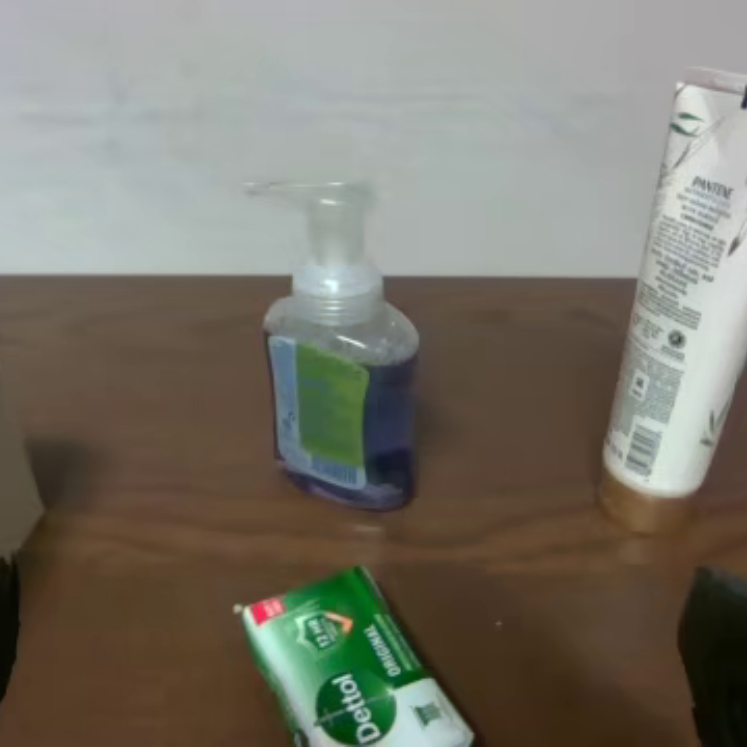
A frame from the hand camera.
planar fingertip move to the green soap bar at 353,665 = Right by 0 cm and down by 12 cm
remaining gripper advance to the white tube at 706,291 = 19 cm
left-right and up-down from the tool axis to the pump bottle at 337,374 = Left by 1 cm and down by 6 cm
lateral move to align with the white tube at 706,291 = Right by 14 cm
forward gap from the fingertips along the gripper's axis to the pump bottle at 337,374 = 21 cm
